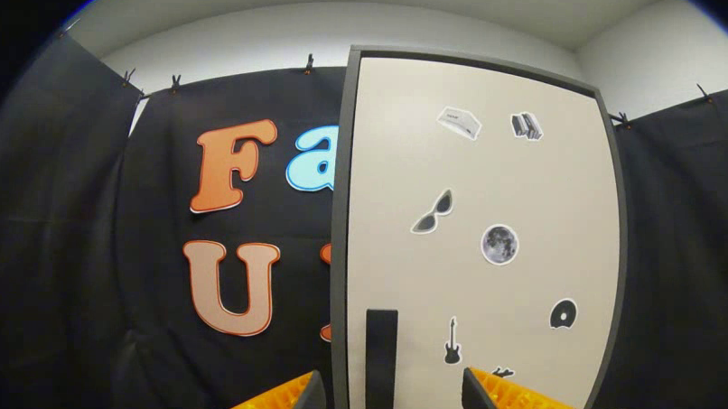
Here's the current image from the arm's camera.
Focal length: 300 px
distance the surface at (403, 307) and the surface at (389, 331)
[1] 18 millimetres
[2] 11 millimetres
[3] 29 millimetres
3

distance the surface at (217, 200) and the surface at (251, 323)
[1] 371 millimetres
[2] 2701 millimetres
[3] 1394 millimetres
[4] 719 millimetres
1

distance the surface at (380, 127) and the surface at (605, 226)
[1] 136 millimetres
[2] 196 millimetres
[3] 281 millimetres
3

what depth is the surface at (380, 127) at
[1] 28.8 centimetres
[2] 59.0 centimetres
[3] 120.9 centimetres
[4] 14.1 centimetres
1

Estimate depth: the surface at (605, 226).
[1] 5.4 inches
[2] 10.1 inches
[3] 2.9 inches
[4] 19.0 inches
2

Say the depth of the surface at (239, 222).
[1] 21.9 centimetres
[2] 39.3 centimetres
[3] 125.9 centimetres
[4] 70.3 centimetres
4

